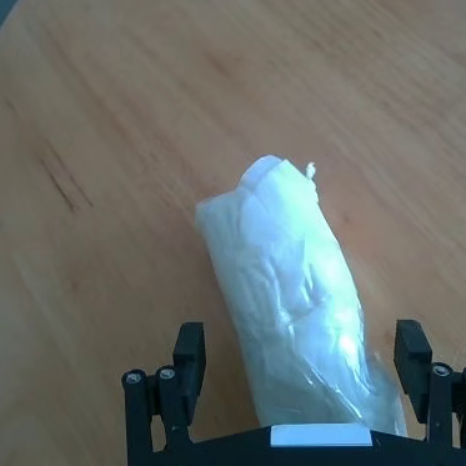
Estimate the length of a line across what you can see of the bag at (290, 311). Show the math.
True size ≈ 4.2 cm
Edges: (236, 332), (356, 287)
Size in the image = √((356 − 236)² + (332 − 287)²) = 128 px
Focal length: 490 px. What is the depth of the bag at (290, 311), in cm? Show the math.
Distance = focal length × true size ÷ size in the image = 490 × 4.2 ÷ 128 = 16.1 cm
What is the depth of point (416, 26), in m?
0.253
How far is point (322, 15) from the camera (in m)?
0.264
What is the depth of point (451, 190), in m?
0.213
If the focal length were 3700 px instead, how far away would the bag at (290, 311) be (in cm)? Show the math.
Distance = focal length × true size ÷ size in the image = 3700 × 4.2 ÷ 128 = 121.4 cm
